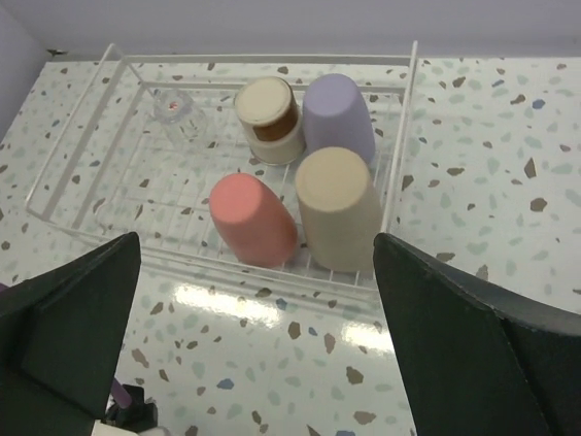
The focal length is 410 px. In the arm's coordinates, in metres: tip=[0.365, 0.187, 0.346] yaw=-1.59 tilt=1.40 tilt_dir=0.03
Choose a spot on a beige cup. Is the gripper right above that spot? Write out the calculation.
Beige cup: pixel (337, 194)
Going straight down, the gripper lands at: (349, 361)
Gap right in the picture ≈ 0.019 m (as if seen from straight overhead; perspective puts the point's pixel left of the landing spot)
Gap up in the picture ≈ 0.101 m
Picture right, in the arm's axes = (cos(yaw), sin(yaw)) = (cos(-1.59), sin(-1.59)) = (-0.019, -1.000)
Picture up, in the arm's axes = (-sin(yaw), cos(yaw)) = (1.000, -0.019)
Move = gap right × picture right + gap up × picture up = 0.019 × (-0.019, -1.000) + 0.101 × (1.000, -0.019) = (0.101, -0.021) m
New position = tip + move = (0.365, 0.187) + (0.101, -0.021) = (0.466, 0.166) m
Length of the move = √(0.101² + (-0.021)²) = 0.103 m
Lined up (within 0.02 m)? 0.103 ≥ 0.02, so no
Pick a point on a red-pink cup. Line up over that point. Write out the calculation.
Red-pink cup: pixel (252, 220)
Going straight down, the gripper lands at: (349, 361)
Gap right in the picture ≈ -0.060 m
Gap up in the picture ≈ 0.103 m
Picture right, in the arm's axes = (cos(yaw), sin(yaw)) = (cos(-1.59), sin(-1.59)) = (-0.019, -1.000)
Picture up, in the arm's axes = (-sin(yaw), cos(yaw)) = (1.000, -0.019)
Move = gap right × picture right + gap up × picture up = -0.060 × (-0.019, -1.000) + 0.103 × (1.000, -0.019) = (0.104, 0.058) m
New position = tip + move = (0.365, 0.187) + (0.104, 0.058) = (0.469, 0.245) m
Length of the move = √(0.104² + 0.058²) = 0.119 m
Lined up to begin with (within 0.02 m)? 0.119 ≥ 0.02, so no
